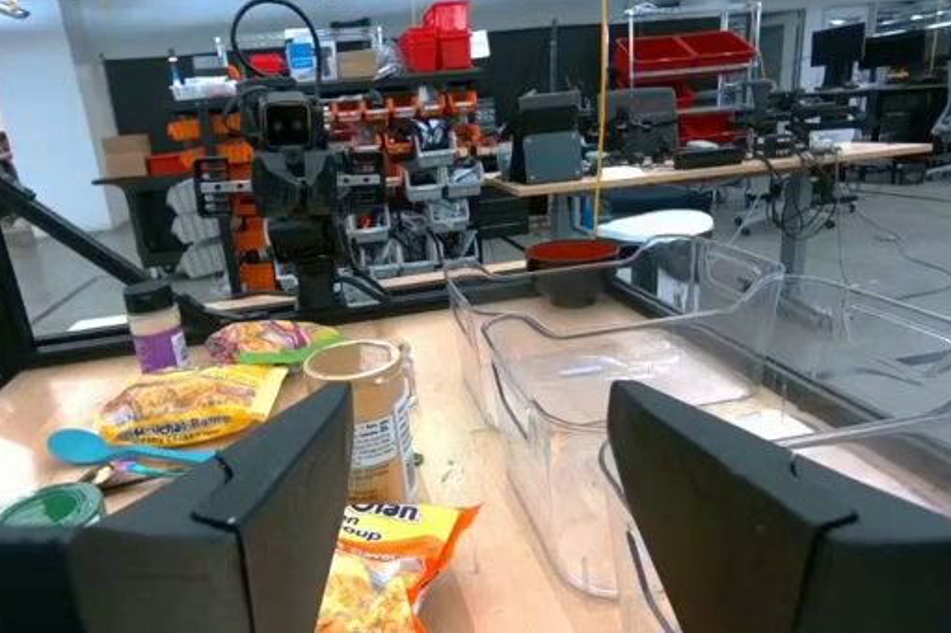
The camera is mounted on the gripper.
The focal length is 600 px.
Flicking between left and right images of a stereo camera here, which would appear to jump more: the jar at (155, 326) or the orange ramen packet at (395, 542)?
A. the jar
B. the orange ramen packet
B
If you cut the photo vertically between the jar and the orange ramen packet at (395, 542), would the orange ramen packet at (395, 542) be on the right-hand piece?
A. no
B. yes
B
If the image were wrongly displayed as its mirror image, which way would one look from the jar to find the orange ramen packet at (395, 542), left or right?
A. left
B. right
A
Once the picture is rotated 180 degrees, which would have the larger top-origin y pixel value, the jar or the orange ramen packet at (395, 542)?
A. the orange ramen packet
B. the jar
B
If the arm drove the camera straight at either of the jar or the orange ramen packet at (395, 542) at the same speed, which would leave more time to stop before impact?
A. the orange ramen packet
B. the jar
B
